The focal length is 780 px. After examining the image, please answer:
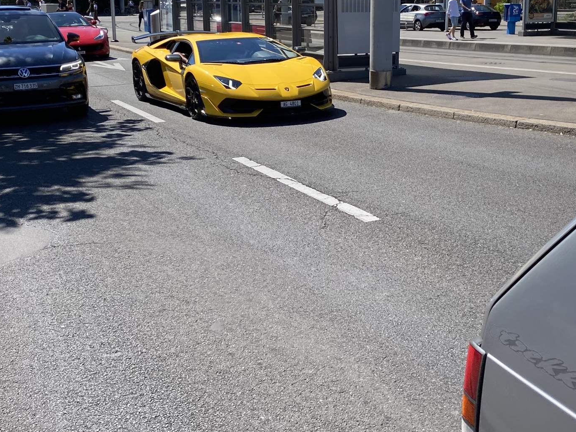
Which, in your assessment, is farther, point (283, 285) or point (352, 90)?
point (352, 90)

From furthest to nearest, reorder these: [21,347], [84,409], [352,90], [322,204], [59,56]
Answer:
[352,90] → [59,56] → [322,204] → [21,347] → [84,409]

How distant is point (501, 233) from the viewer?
5.64 m

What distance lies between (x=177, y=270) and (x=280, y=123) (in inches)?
239

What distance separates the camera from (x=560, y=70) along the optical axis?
691 inches

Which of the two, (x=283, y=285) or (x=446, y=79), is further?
(x=446, y=79)

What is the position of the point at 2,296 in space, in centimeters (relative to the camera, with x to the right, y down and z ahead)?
(-177, 49, 498)

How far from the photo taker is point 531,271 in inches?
71.2

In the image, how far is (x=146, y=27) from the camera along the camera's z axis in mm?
34379

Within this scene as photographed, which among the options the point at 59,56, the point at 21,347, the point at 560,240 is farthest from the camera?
the point at 59,56

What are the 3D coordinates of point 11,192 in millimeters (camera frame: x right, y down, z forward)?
(-2640, -233, 7585)

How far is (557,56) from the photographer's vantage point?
2379 cm

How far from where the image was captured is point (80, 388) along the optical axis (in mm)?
3759

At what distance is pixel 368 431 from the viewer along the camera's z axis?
3.28 meters

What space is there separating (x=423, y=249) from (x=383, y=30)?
878 cm

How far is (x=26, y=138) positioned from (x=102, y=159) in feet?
7.08

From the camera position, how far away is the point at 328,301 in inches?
181

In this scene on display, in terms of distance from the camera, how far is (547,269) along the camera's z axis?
1759 mm

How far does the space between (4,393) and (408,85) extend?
11600mm

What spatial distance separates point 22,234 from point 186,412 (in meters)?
3.26

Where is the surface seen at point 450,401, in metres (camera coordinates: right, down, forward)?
(0.72, 0.81, 3.47)

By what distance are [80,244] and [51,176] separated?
2.54m

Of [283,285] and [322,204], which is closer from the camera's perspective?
[283,285]
